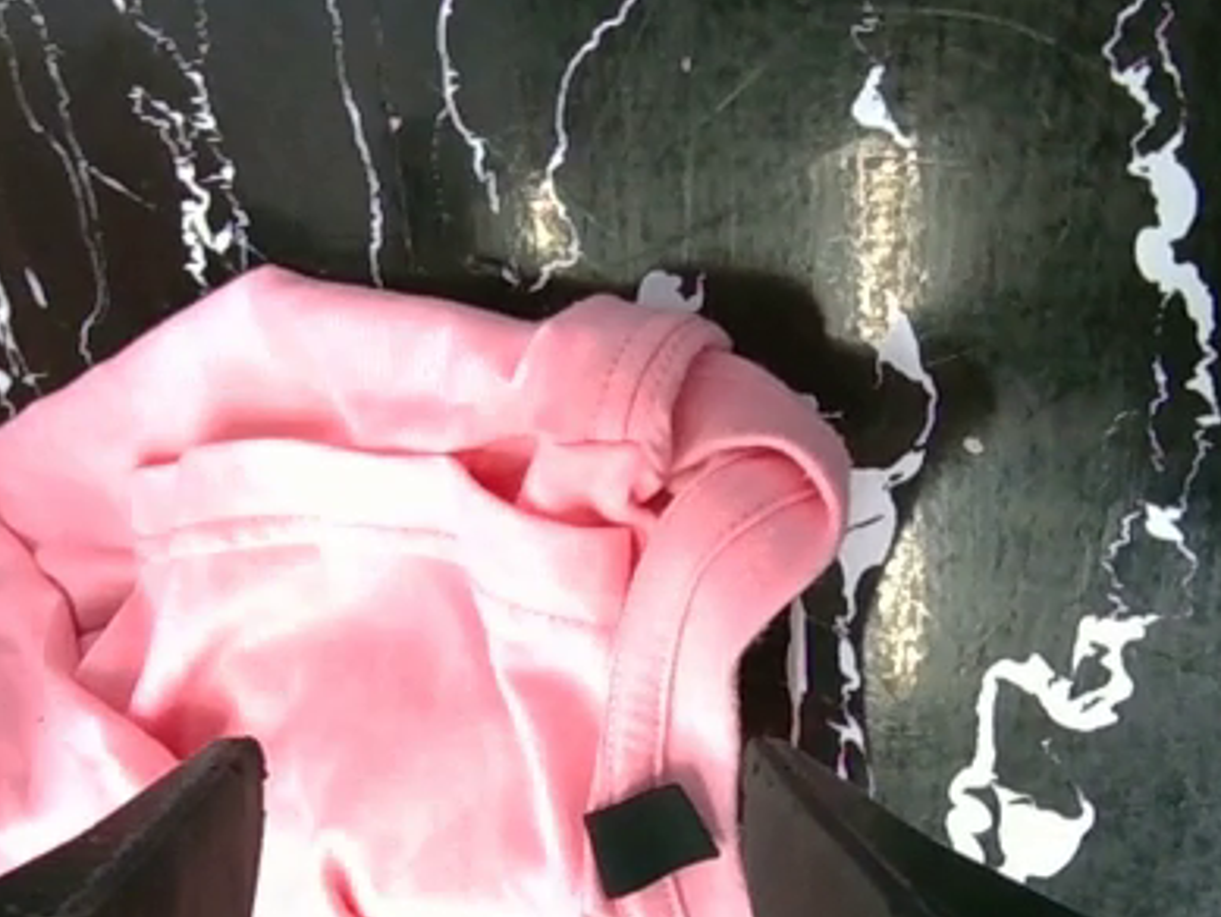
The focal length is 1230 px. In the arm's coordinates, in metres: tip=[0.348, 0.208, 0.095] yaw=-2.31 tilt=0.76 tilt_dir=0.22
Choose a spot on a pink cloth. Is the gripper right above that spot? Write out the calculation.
Pink cloth: at (466, 557)
Going straight down, the gripper lands at: (704, 612)
Gap right in the image ≈ -0.059 m
Gap up in the image ≈ -0.012 m (measured parallel to the ground, though from here the point appears above the landing spot)
Image right, in the arm's axes = (cos(yaw), sin(yaw)) = (cos(-2.31), sin(-2.31)) = (-0.674, -0.739)
Image up, in the arm's axes = (-sin(yaw), cos(yaw)) = (0.739, -0.674)
Move = gap right × image right + gap up × image up = -0.059 × (-0.674, -0.739) + (-0.012) × (0.739, -0.674) = (0.031, 0.052) m
New position = tip + move = (0.348, 0.208) + (0.031, 0.052) = (0.379, 0.260) m
Length of the move = √(0.031² + 0.052²) = 0.061 m
Lined up (within 0.02 m)? 0.061 ≥ 0.02, so no
